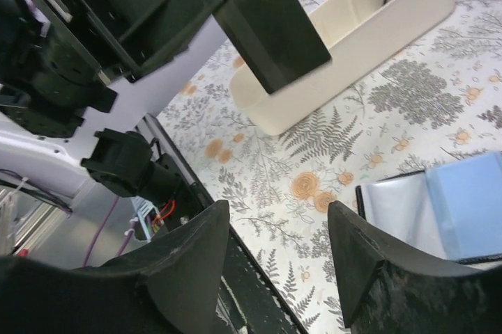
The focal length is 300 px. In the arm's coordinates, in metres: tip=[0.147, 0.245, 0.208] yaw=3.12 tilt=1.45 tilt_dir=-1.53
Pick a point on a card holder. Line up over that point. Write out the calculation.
Card holder: pixel (491, 226)
Spot straight below the gripper: (386, 283)
Offset right in the picture ~ 0.102 m
Offset up in the picture ~ 0.034 m
Picture right, in the arm's axes = (cos(yaw), sin(yaw)) = (cos(3.12), sin(3.12)) = (-1.000, 0.022)
Picture up, in the arm's axes = (-sin(yaw), cos(yaw)) = (-0.022, -1.000)
Move = offset right * picture right + offset up * picture up = 0.102 * (-1.000, 0.022) + 0.034 * (-0.022, -1.000) = (-0.103, -0.032) m
Goal = tip + move = (0.147, 0.245) + (-0.103, -0.032) = (0.044, 0.213) m
Distance to move = sqrt((-0.103)**2 + (-0.032)**2) = 0.108 m
Lined up already (within 0.02 m)? 0.108 >= 0.02, so no
